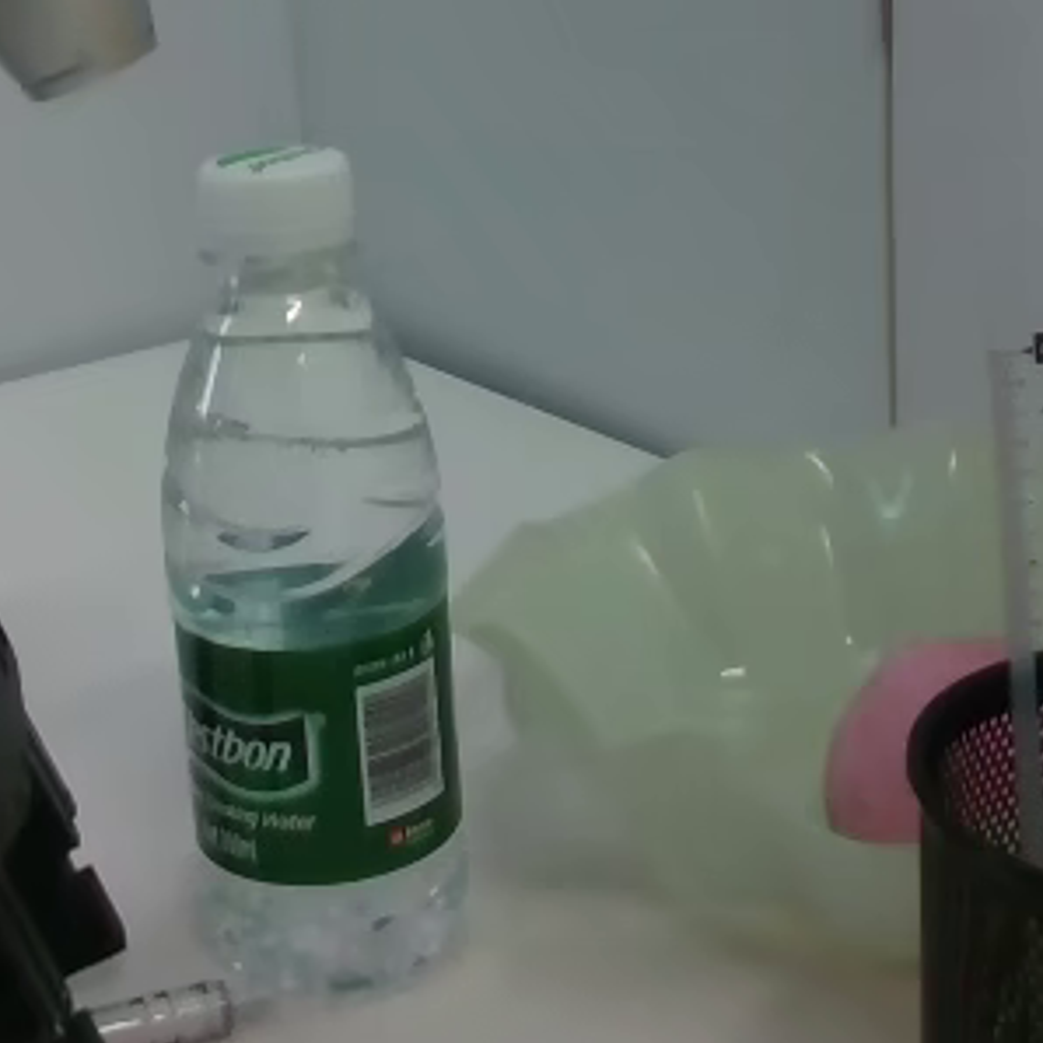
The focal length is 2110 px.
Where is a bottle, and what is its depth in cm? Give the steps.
Position in the image: (299, 456)
Endpoints: (274, 148), (339, 989)
Size in the image = sqrt((339 - 274)^2 + (989 - 148)^2) = 844 px
Actual size ≈ 17.9 cm
Depth = focal length * actual size / size in the image = 2110 * 17.9 / 844 = 44.8 cm
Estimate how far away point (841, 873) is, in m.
0.410
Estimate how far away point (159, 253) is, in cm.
94.4
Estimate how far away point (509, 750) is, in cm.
55.3
